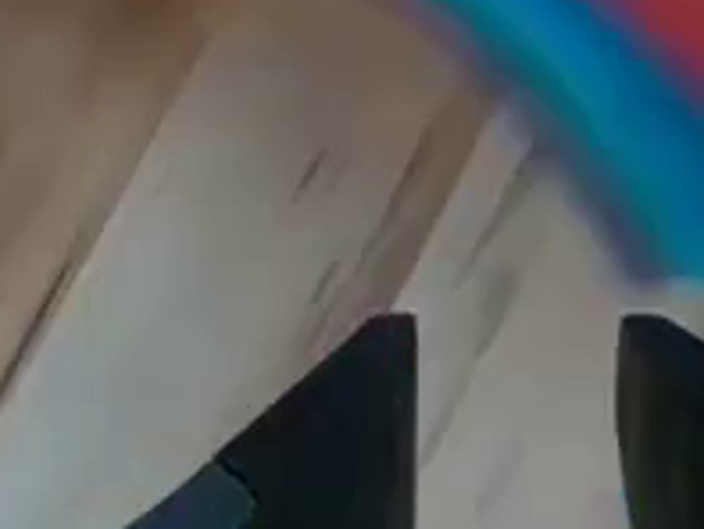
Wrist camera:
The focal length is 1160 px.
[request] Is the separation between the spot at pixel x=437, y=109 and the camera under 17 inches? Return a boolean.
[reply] True
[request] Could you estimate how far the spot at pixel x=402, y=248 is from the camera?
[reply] Approximately 178 millimeters.
